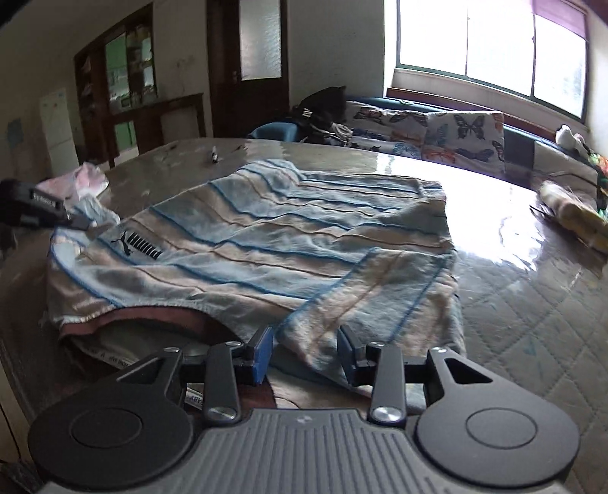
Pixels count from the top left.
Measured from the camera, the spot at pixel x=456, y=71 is 76.5 inches away.
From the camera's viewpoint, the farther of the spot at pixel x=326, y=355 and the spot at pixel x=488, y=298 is the spot at pixel x=488, y=298.
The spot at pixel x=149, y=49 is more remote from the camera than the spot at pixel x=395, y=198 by 80.1 inches.
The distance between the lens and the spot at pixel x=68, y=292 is 7.3 inches.
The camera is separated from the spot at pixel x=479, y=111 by 55.2 inches.
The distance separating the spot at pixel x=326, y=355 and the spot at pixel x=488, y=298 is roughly 6.4 inches.
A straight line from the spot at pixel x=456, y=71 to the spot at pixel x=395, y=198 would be 106.4 inches long.
